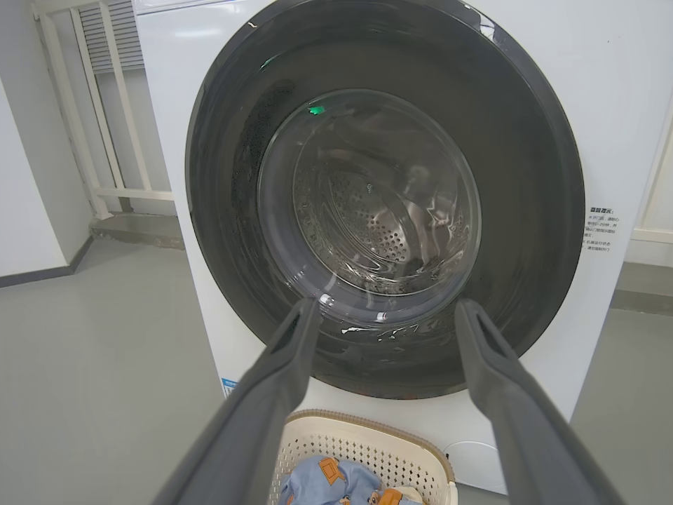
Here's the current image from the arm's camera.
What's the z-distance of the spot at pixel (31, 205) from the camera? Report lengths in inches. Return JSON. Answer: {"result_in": 50.3}
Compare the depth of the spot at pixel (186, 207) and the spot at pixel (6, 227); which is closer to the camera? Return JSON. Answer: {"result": "spot at pixel (186, 207)"}
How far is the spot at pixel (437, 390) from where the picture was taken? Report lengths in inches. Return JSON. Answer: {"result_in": 16.3}
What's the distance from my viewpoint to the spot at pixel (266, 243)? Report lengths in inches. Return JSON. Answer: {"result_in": 19.0}
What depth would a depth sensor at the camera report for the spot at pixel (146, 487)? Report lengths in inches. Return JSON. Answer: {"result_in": 22.9}
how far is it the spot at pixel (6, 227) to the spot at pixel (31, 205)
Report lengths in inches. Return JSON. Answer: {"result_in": 4.7}
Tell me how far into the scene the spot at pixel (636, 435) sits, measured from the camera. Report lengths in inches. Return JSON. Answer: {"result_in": 22.7}
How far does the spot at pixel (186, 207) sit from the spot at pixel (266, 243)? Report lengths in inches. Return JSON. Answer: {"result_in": 5.2}
